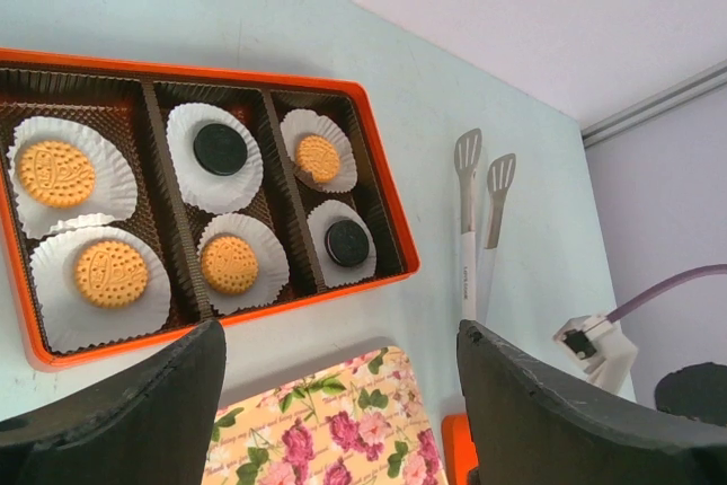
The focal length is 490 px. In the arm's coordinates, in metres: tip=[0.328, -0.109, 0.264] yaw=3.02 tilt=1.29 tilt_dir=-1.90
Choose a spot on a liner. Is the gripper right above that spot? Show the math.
Liner: pixel (112, 202)
Where the gripper would land: (139, 396)
Gap right in the picture: about -0.041 m
Gap up in the picture: about 0.137 m
Picture right, in the arm's axes = (cos(yaw), sin(yaw)) = (cos(3.02), sin(3.02)) = (-0.993, 0.121)
Picture up, in the arm's axes = (-sin(yaw), cos(yaw)) = (-0.121, -0.993)
Move = gap right * picture right + gap up * picture up = -0.041 * (-0.993, 0.121) + 0.137 * (-0.121, -0.993) = (0.024, -0.141) m
Goal = tip + move = (0.328, -0.109) + (0.024, -0.141) = (0.352, -0.250) m
Length of the move = sqrt(0.024^2 + (-0.141)^2) = 0.143 m
Lined up (within 0.02 m)? 0.143 >= 0.02, so no
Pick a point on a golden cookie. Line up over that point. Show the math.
Golden cookie: pixel (55, 169)
Where the gripper would land: (139, 396)
Gap right in the picture: about -0.081 m
Gap up in the picture: about 0.148 m
Picture right, in the arm's axes = (cos(yaw), sin(yaw)) = (cos(3.02), sin(3.02)) = (-0.993, 0.121)
Picture up, in the arm's axes = (-sin(yaw), cos(yaw)) = (-0.121, -0.993)
Move = gap right * picture right + gap up * picture up = -0.081 * (-0.993, 0.121) + 0.148 * (-0.121, -0.993) = (0.063, -0.157) m
Goal = tip + move = (0.328, -0.109) + (0.063, -0.157) = (0.391, -0.266) m
Length of the move = sqrt(0.063^2 + (-0.157)^2) = 0.169 m
Lined up before moving (within 0.02 m)? 0.169 >= 0.02, so no
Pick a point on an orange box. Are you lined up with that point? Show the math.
Orange box: pixel (118, 95)
Where the gripper would land: (139, 396)
Gap right in the picture: about -0.052 m
Gap up in the picture: about 0.217 m
Picture right, in the arm's axes = (cos(yaw), sin(yaw)) = (cos(3.02), sin(3.02)) = (-0.993, 0.121)
Picture up, in the arm's axes = (-sin(yaw), cos(yaw)) = (-0.121, -0.993)
Move = gap right * picture right + gap up * picture up = -0.052 * (-0.993, 0.121) + 0.217 * (-0.121, -0.993) = (0.025, -0.222) m
Goal = tip + move = (0.328, -0.109) + (0.025, -0.222) = (0.353, -0.331) m
Length of the move = sqrt(0.025^2 + (-0.222)^2) = 0.223 m
Lined up (within 0.02 m)? 0.223 >= 0.02, so no
